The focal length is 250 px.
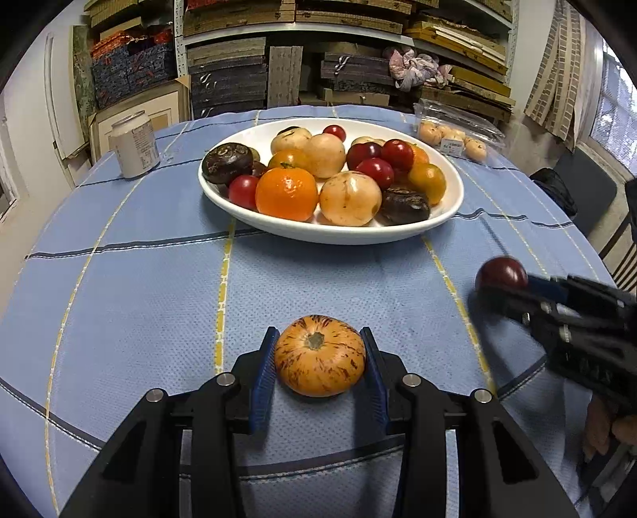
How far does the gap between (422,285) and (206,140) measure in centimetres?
38.0

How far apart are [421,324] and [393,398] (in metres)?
0.080

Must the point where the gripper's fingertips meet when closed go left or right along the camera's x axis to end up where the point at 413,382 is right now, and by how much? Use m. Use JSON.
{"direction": "right", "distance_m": 0.033}

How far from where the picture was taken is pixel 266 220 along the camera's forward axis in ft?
0.459

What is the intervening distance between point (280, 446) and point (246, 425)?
0.048 m

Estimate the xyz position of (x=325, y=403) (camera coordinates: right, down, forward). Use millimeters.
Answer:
(3, 67, 112)

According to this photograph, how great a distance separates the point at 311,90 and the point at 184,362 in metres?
1.540

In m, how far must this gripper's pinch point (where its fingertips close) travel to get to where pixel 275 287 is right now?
0.044

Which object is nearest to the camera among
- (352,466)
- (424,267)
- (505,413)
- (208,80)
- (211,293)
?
(505,413)

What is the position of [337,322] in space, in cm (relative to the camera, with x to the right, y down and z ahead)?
(0.8, 2.3, 10.9)

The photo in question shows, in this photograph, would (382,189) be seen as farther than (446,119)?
No

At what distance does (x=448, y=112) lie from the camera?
1.070 ft

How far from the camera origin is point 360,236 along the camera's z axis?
14.1 cm

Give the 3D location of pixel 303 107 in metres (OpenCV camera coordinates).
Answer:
(-0.036, -0.363, 0.456)

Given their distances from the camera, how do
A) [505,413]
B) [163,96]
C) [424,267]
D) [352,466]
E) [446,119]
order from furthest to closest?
[163,96], [446,119], [424,267], [352,466], [505,413]

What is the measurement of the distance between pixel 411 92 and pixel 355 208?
1.310m

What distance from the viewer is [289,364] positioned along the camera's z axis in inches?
3.79

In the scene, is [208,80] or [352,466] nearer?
[352,466]

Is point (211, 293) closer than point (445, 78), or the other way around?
point (211, 293)

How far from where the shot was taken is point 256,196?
162 millimetres

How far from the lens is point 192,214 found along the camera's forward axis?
0.201 metres

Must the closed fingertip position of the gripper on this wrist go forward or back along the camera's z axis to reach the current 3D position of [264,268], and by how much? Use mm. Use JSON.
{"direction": "forward", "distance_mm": 34}

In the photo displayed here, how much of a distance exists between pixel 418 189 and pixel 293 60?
1.200 metres

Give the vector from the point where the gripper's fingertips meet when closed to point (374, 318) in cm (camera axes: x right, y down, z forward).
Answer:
(3.3, -0.6, 1.3)

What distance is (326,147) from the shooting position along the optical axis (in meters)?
0.206

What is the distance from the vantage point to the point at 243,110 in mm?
1021

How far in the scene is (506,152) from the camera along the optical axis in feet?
3.822
